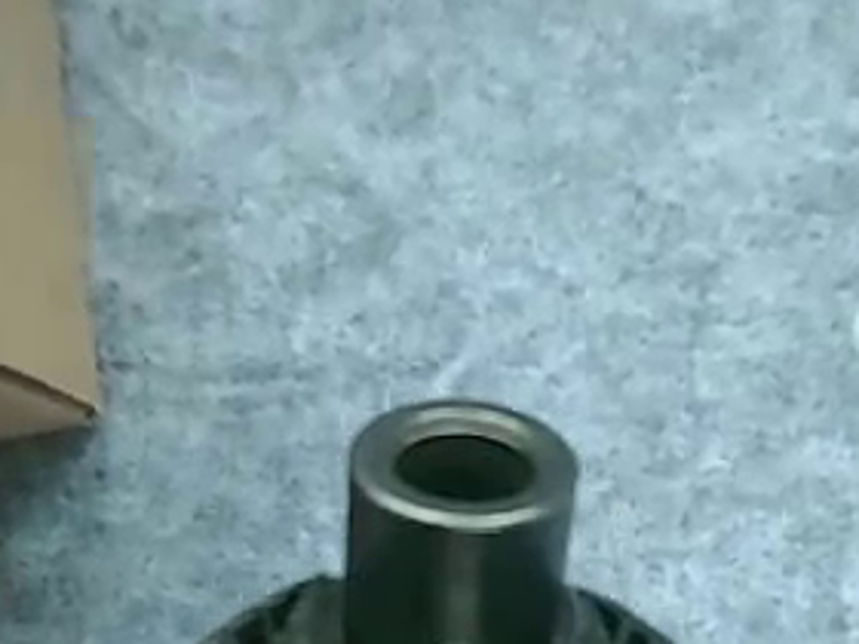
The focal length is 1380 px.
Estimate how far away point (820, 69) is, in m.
0.182
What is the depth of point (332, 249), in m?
0.183
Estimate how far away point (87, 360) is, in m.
0.179
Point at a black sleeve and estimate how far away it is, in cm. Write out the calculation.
Position in the image: (455, 578)
Opposite edges: (345, 614), (556, 628)
Span in pixels = √((556 − 345)² + (628 − 614)²) = 211 px
Real span ≈ 1.7 cm
Depth = focal length × real span ÷ span in pixels = 1380 × 1.7 ÷ 211 = 11.1 cm
